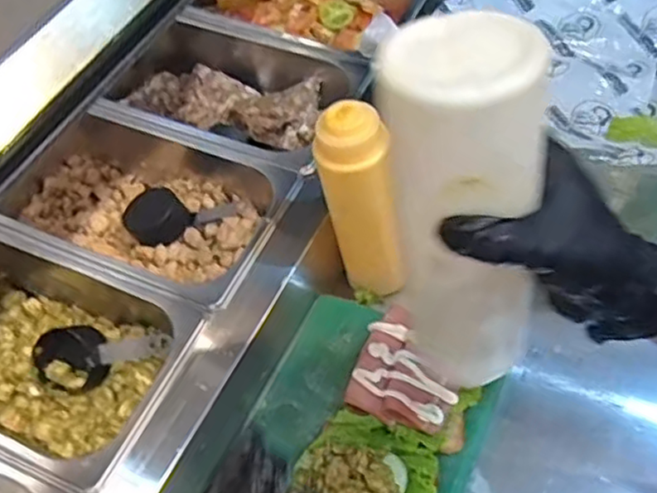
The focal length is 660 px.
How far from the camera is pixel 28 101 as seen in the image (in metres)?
0.96

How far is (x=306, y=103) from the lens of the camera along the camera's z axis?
78.0 centimetres

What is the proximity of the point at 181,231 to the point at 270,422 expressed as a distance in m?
0.23

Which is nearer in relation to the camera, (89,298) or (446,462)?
(446,462)

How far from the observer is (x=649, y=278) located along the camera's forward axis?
1.130 feet

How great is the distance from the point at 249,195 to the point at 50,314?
0.23 m

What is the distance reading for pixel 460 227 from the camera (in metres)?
0.32

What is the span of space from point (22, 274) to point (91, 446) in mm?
229

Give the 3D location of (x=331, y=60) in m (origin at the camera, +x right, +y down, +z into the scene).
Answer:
(0.004, -0.216, 0.782)

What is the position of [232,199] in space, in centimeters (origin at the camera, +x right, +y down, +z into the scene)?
(-10.4, -5.1, 72.8)

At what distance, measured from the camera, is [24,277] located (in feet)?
2.32

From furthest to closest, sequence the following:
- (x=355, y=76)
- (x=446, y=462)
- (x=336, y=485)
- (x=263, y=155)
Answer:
1. (x=355, y=76)
2. (x=263, y=155)
3. (x=446, y=462)
4. (x=336, y=485)

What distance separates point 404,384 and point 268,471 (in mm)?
236

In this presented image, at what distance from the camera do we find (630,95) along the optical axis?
2.055 ft

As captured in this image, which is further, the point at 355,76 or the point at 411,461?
the point at 355,76

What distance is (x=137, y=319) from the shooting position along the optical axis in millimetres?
644

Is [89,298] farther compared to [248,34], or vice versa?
[248,34]

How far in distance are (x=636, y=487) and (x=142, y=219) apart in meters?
0.54

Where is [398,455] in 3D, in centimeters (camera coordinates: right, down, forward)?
(5.7, 17.0, 53.5)

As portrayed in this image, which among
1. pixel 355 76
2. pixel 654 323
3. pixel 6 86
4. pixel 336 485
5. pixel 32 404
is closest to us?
pixel 654 323

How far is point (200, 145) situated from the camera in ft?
2.33

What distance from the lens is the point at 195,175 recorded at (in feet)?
2.50

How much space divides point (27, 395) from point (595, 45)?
0.65 meters
